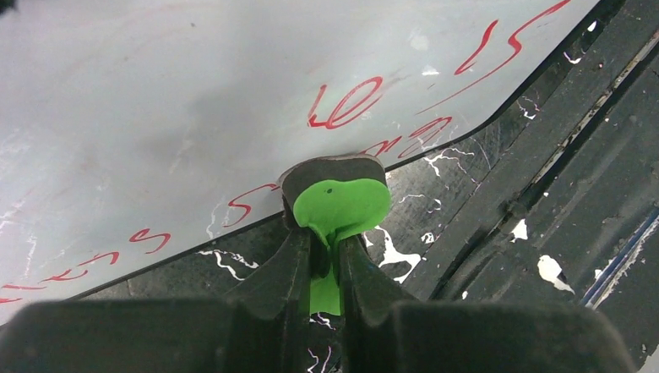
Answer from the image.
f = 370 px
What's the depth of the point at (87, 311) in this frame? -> Somewhere near 33 millimetres.
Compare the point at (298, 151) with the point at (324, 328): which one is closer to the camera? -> Going with the point at (298, 151).
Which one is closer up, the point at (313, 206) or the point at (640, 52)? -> That's the point at (313, 206).
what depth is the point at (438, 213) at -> The depth is 191 millimetres.
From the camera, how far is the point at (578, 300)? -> Depth: 207 millimetres.
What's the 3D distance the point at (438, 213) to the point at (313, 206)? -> Looks like 96 millimetres.
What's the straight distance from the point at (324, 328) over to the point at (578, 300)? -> About 148 millimetres, straight-line.
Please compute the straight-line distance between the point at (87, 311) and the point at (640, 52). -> Around 272 millimetres, point to point.
